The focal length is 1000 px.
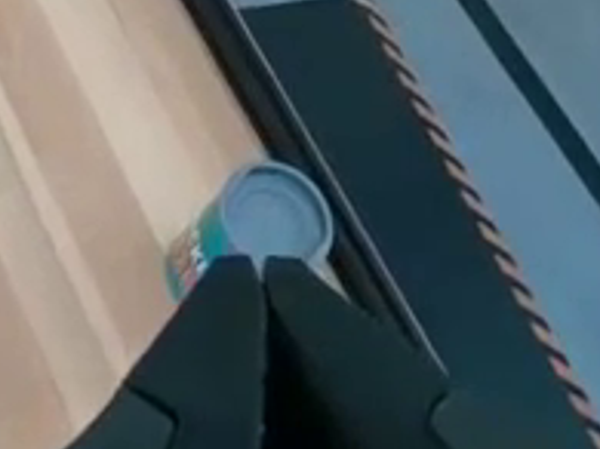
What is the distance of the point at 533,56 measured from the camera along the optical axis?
85.14 inches

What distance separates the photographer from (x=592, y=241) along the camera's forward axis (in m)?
2.012

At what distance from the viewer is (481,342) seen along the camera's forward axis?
1.766 meters

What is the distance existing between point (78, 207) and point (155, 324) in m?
0.081

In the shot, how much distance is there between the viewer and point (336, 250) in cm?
63.2

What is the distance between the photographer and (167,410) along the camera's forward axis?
0.070 m

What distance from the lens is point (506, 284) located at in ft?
6.048

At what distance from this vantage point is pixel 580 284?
76.79 inches

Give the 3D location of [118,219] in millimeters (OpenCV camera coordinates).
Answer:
(-108, -3, 579)

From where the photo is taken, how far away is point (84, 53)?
0.613m

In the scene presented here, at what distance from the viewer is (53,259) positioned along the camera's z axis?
54.9cm

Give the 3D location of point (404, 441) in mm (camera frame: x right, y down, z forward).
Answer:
(6, 14, 69)

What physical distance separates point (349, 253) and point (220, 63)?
0.500 feet

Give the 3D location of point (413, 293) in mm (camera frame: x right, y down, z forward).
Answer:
(183, 113, 1741)

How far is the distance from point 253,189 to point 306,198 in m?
0.031

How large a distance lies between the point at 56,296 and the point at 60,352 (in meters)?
0.031
